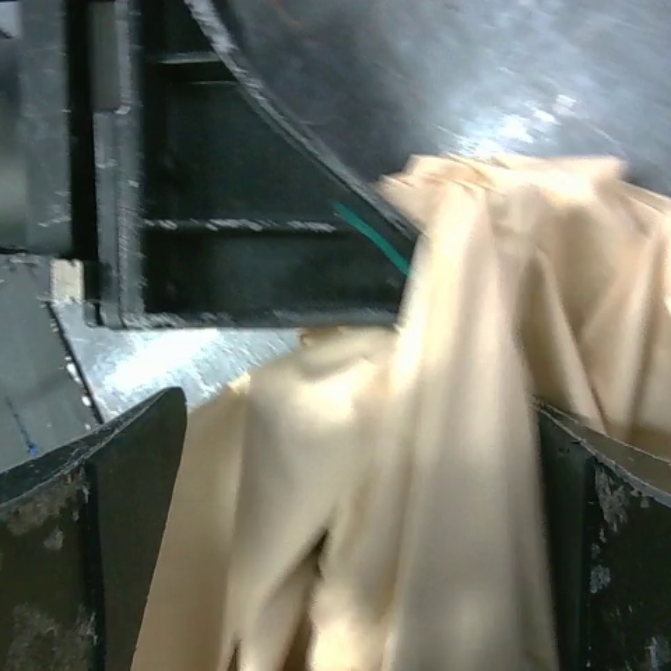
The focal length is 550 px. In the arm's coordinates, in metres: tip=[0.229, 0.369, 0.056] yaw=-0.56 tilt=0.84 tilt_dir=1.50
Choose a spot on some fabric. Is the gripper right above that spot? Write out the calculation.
Fabric: pixel (351, 531)
Spot straight below the gripper: (340, 402)
Offset right in the image: about 0.016 m
Offset up in the image: about -0.021 m
Image right, in the arm's axes = (cos(yaw), sin(yaw)) = (cos(-0.56), sin(-0.56)) = (0.847, -0.531)
Image up, in the arm's axes = (-sin(yaw), cos(yaw)) = (0.531, 0.847)
Move = offset right * image right + offset up * image up = 0.016 * (0.847, -0.531) + (-0.021) * (0.531, 0.847) = (0.002, -0.026) m
Target = tip + move = (0.229, 0.369) + (0.002, -0.026) = (0.231, 0.343) m
Distance to move = sqrt(0.002^2 + (-0.026)^2) = 0.026 m
Lined up (within 0.02 m)? 0.026 >= 0.02, so no
